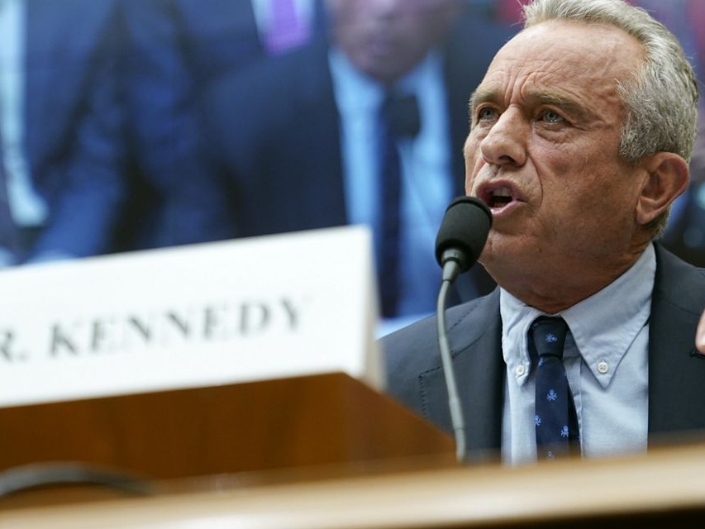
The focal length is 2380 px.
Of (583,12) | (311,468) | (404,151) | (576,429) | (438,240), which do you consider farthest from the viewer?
(404,151)

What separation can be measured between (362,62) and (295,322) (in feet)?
20.7

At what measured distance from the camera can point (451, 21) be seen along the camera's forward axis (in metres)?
7.95

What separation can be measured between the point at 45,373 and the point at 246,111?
6520 mm

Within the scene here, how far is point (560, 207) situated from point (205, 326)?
225 cm

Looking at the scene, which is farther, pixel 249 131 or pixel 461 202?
pixel 249 131

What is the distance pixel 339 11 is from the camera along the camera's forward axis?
823 centimetres

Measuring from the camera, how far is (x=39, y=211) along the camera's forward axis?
8.56 metres

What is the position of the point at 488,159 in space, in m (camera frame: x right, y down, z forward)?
(0.24, -0.18, 4.15)

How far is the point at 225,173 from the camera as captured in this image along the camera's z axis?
27.3 feet

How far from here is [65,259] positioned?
8.35 meters

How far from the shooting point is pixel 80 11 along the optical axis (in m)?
8.84

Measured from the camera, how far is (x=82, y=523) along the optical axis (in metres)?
1.35

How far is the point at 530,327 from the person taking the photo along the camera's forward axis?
3947 millimetres

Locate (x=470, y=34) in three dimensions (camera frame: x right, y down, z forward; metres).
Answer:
(0.39, -0.77, 7.92)

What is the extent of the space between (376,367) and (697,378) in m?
1.70

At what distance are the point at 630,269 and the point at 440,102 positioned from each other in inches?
150

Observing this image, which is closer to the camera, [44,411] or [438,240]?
[44,411]

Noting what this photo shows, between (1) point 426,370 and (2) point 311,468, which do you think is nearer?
(2) point 311,468

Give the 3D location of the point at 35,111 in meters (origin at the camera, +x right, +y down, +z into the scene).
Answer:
(-1.16, -0.56, 8.74)

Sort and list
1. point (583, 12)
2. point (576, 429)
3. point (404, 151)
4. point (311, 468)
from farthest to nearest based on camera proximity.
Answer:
1. point (404, 151)
2. point (583, 12)
3. point (576, 429)
4. point (311, 468)

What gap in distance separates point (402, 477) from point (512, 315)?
2802mm

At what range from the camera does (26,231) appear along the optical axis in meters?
8.56
